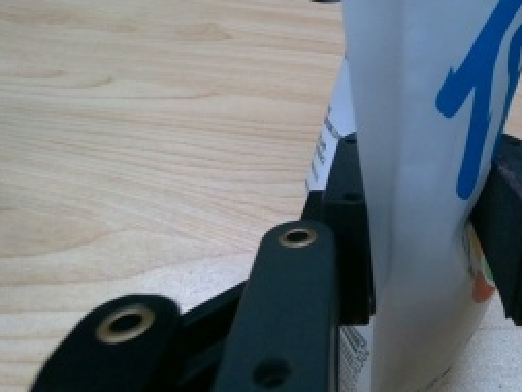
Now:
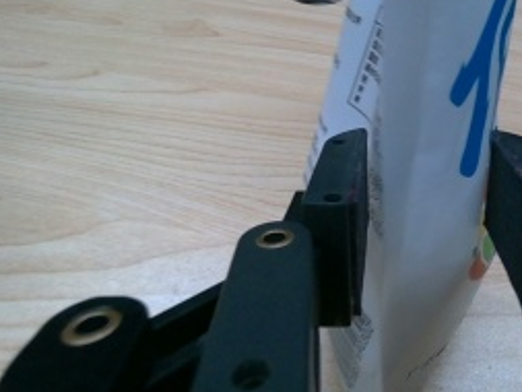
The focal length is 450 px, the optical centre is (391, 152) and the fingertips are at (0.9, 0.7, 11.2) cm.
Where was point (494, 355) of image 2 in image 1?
[505, 373]
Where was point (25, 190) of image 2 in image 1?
[37, 201]
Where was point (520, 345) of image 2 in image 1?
out of view
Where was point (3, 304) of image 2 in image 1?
[10, 316]
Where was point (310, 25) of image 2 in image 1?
[322, 24]
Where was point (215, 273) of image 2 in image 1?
[218, 283]
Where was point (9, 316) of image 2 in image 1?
[15, 329]
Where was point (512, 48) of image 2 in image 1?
out of view
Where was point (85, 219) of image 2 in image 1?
[93, 229]
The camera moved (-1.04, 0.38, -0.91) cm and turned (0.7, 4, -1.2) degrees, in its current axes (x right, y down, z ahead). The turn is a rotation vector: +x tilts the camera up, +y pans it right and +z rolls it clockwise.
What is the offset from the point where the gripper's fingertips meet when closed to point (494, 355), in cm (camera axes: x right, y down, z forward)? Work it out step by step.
Match in image 1: (505, 373)
Lens distortion: small
Corrected for the turn = (505, 373) rotated by (-0.7, -4, 1.2) degrees = (468, 379)
Shift in x = 468 - 494 = -26 px
Pixels from centre = 468 - 391 = 77 px
Depth = (focal length × move right - pixels from centre × move ahead) / shift = (450 × (-1.04) - 77 × (-0.91)) / (-26) = (-468 - (-70.07)) / (-26) = -397.93 / (-26) = 15.3 cm
Right of the camera = (x - centre x) × depth / focal length = (494 - 391) × 15.3 / 450 = 3.5 cm
Down from the camera = (y - centre y) × depth / focal length = (355 - 152) × 15.3 / 450 = 6.9 cm
Offset = (right, down, depth) - fingertips = (3.5, 6.9, 15.3) - (0.9, 0.7, 11.2) = (2.6, 6.2, 4.1) cm
Between the fingers? no
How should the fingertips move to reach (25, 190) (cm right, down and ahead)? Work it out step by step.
Match in image 1: (37, 201)
Lens distortion: small
Corrected for the turn = (37, 201) rotated by (-0.7, -4, 1.2) degrees = (-19, 201)
Shift in x = -19 - 25 = -44 px
Pixels from centre = -19 - 391 = -410 px
Depth = (focal length × move right - pixels from centre × move ahead) / shift = (450 × (-1.04) - (-410) × (-0.91)) / (-44) = (-468 - 373.1) / (-44) = -841.1 / (-44) = 19.1 cm
Right of the camera ≈ -15.7 cm
Down from the camera ≈ 1.6 cm
Offset = (right, down, depth) - fingertips = (-15.7, 1.6, 19.1) - (0.9, 0.7, 11.2) = (-16.6, 0.9, 7.9) cm
Between the fingers? no
